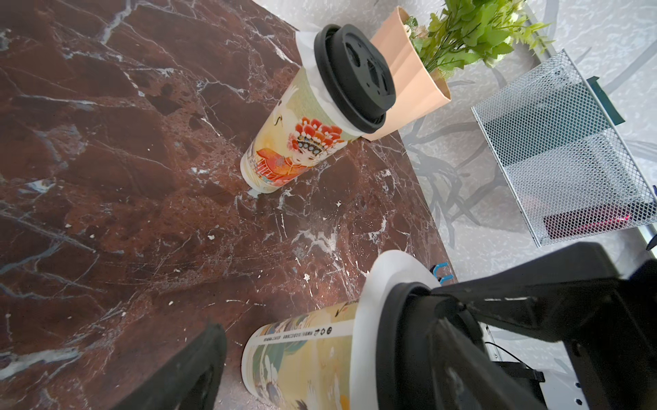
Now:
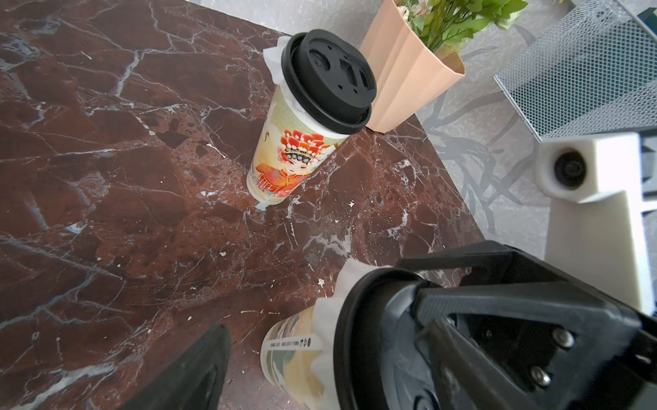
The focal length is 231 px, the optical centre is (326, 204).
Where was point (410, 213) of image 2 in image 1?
[388, 220]
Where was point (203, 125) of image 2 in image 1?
[198, 97]
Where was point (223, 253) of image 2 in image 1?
[211, 237]
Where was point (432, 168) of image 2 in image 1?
[408, 181]
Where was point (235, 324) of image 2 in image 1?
[219, 312]
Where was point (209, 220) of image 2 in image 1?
[199, 199]
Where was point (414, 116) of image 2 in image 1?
[398, 130]
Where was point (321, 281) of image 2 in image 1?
[307, 276]
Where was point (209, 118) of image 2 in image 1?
[205, 91]
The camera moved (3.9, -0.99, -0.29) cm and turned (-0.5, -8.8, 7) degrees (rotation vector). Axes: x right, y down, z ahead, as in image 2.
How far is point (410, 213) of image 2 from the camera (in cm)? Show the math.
Same point in image 1: (388, 220)
Lens distortion: small
Without the rotation = (388, 220) rotated by (0.5, 8.8, -7) degrees = (429, 208)
Shift in x = 429 - 410 = 19 px
Pixels from centre = 429 - 326 = 103 px
Depth = (focal length × move right - pixels from centre × move ahead) / shift = (231 × 3.9 - 103 × (-0.29)) / 19 = (900.9 - (-29.87)) / 19 = 930.77 / 19 = 49.0 cm
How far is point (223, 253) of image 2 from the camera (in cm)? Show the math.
Same point in image 1: (211, 237)
Lens distortion: small
Without the rotation = (211, 237) rotated by (0.5, 8.8, -7) degrees = (257, 244)
Shift in x = 257 - 223 = 34 px
Pixels from centre = 257 - 326 = -69 px
Depth = (focal length × move right - pixels from centre × move ahead) / shift = (231 × 3.9 - (-69) × (-0.29)) / 34 = (900.9 - 20.01) / 34 = 880.89 / 34 = 25.9 cm
